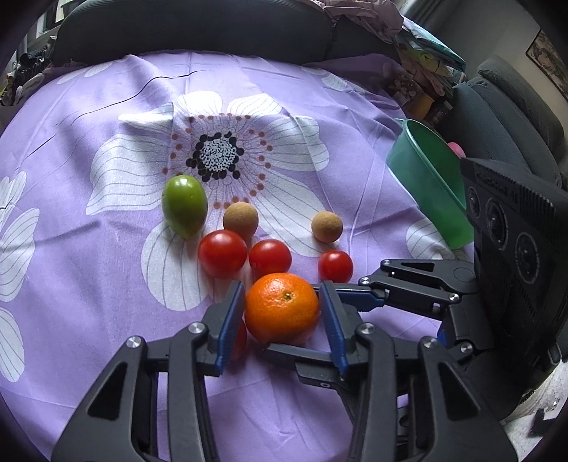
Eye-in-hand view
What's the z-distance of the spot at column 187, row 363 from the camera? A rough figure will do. ~56mm
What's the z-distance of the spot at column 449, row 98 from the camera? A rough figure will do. ~545mm
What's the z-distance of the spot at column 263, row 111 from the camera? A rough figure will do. ~207mm
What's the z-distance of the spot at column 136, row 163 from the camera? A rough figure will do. ~140mm
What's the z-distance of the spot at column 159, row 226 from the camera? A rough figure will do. ~132mm
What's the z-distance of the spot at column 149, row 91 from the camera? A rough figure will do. ~191mm
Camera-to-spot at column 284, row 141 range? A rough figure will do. ~201mm
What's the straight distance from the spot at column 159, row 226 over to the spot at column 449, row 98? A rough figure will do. ~991mm
